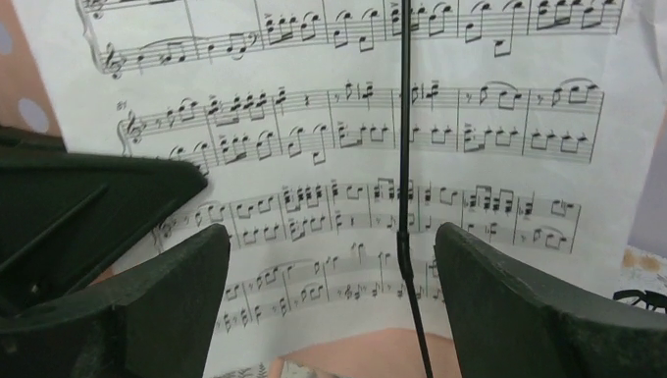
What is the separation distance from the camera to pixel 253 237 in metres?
0.199

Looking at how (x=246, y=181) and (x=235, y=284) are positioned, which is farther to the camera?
(x=235, y=284)

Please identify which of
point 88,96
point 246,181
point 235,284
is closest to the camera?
point 88,96

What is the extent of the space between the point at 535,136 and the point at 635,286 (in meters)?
0.699

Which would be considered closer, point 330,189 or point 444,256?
point 444,256

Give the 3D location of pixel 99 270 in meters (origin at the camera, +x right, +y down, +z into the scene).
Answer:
(-0.090, 0.031, 0.163)

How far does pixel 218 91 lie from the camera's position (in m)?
0.165

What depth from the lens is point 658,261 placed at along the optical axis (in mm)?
701

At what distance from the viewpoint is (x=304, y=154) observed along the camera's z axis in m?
0.179

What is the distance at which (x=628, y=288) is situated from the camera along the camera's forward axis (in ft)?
2.227

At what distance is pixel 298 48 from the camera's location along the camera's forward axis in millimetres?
156

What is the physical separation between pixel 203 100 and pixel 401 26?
0.265ft

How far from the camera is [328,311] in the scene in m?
0.222

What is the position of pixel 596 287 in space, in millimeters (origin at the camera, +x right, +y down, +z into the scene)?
(104, 39, 168)

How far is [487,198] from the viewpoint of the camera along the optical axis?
0.167 metres

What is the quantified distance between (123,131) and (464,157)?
5.21 inches

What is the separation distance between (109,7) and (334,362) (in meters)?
0.186

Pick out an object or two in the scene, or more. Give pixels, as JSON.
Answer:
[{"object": "wire", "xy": [405, 134]}]
